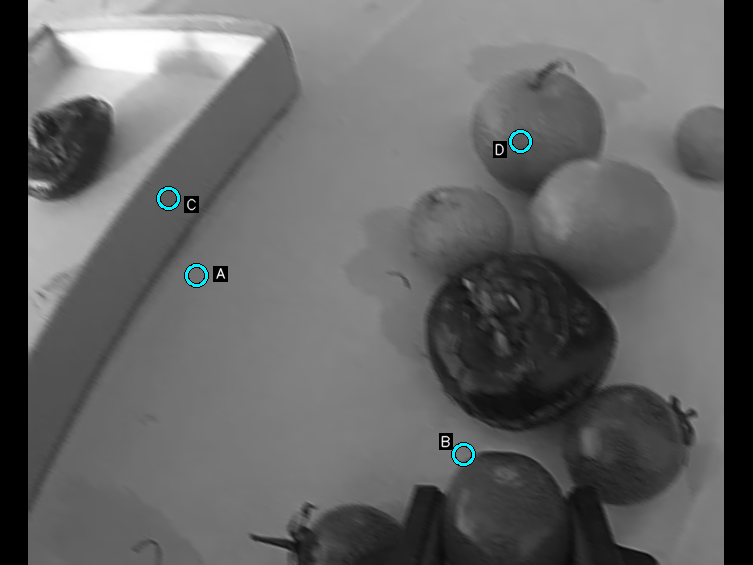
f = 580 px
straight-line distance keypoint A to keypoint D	0.109 metres
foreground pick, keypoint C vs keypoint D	keypoint D
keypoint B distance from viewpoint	0.135 metres
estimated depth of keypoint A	0.183 metres
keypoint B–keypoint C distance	0.121 metres
